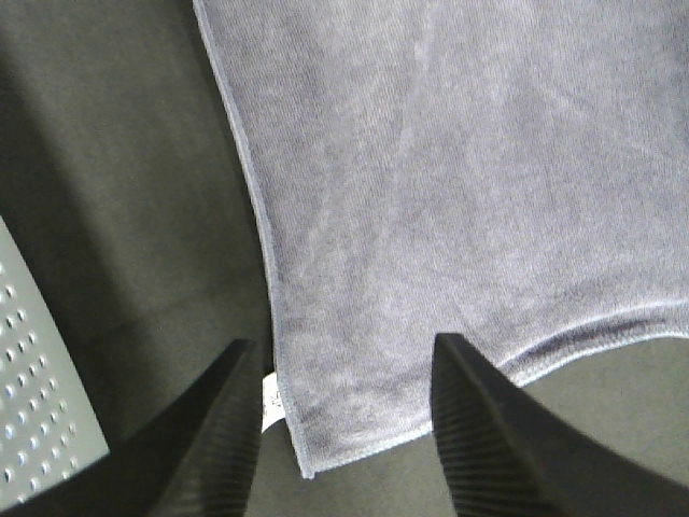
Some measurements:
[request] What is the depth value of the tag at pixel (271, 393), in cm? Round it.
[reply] 27
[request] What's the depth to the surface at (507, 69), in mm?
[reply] 264
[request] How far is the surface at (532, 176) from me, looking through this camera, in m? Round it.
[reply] 0.27
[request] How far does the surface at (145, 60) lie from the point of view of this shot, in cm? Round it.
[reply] 24
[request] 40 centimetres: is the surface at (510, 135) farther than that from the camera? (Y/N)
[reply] N
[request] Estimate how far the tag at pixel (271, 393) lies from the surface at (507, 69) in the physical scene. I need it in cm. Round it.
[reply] 20
